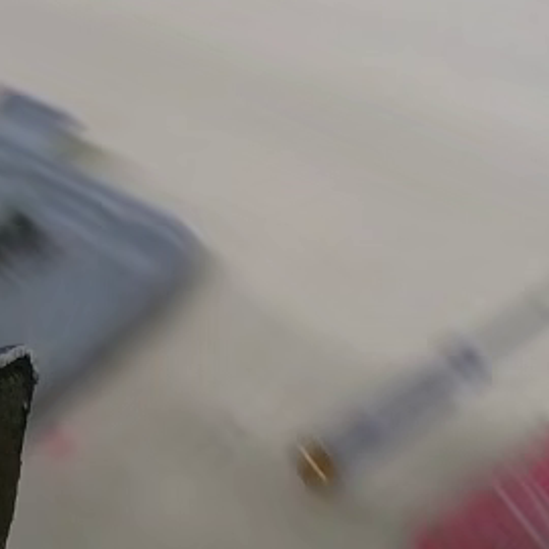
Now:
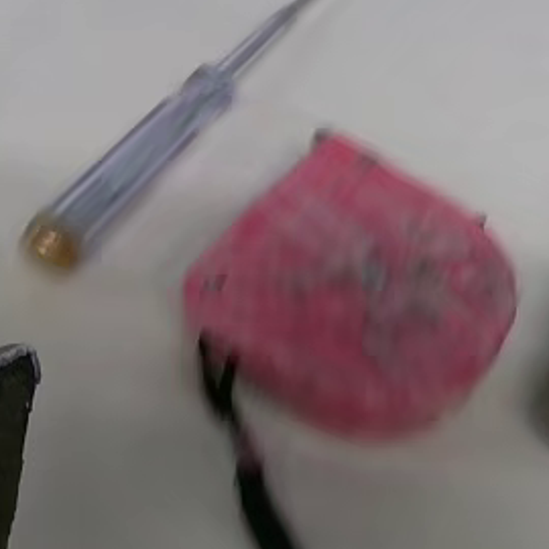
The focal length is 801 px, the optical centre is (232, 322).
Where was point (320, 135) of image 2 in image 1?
out of view
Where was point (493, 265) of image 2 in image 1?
out of view
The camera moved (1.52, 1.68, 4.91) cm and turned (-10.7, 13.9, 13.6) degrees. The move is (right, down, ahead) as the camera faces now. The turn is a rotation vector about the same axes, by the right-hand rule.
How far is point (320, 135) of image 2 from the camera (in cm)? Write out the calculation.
Same point in image 1: out of view, so can't triangulate
Estimated depth ≈ 20.8 cm
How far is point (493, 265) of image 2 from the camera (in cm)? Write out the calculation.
Same point in image 1: out of view, so can't triangulate
Estimated depth ≈ 16.7 cm
